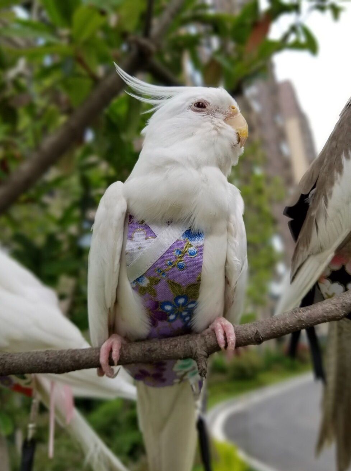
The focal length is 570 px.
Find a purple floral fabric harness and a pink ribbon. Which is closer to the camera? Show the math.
Purple floral fabric harness: pixel (165, 291), depth ≈ 27.9 cm
Pink ribbon: pixel (65, 406), depth ≈ 37.8 cm
Comparison: 27.9 < 37.8
Closer to the camera: purple floral fabric harness
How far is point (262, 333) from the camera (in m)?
0.27
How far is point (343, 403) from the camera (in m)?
0.36
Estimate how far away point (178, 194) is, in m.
0.27
